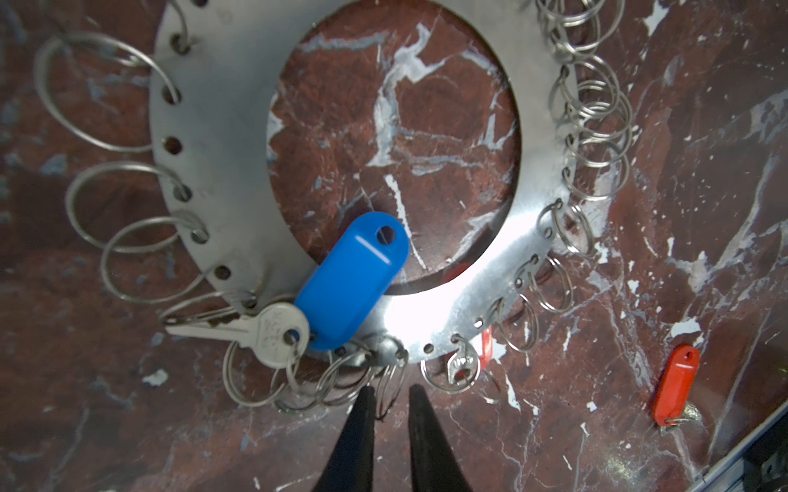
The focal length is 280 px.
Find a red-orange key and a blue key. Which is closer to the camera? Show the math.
Red-orange key: pixel (685, 359), depth ≈ 16.9 cm
Blue key: pixel (349, 282), depth ≈ 9.0 cm
Compare the depths: 9.0 < 16.9
Closer: blue key
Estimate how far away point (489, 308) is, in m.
0.114
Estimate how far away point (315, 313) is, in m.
0.090
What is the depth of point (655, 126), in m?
0.123
